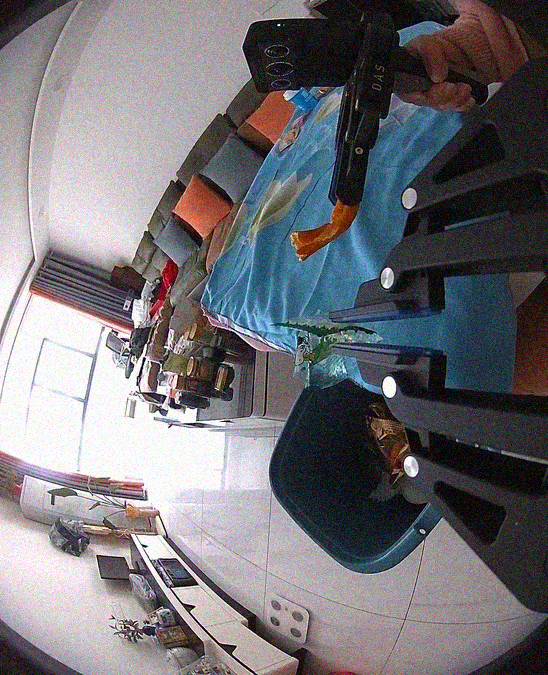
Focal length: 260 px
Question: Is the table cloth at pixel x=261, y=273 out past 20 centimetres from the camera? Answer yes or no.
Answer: Yes

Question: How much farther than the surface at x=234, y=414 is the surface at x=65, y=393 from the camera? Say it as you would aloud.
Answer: Two hundred forty centimetres

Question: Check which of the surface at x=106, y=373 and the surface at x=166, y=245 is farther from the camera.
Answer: The surface at x=106, y=373

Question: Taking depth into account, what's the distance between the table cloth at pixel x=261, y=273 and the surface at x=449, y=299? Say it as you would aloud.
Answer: Twenty-four centimetres

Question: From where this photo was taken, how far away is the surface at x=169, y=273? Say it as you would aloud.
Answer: Two hundred twenty-nine centimetres

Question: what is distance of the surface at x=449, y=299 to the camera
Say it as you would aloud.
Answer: Thirteen centimetres

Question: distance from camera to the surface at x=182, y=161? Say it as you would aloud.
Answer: One hundred sixty-eight centimetres

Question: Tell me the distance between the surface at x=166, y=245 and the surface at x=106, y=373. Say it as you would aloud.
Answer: Three hundred four centimetres

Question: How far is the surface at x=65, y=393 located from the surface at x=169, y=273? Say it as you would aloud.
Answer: Three hundred thirteen centimetres

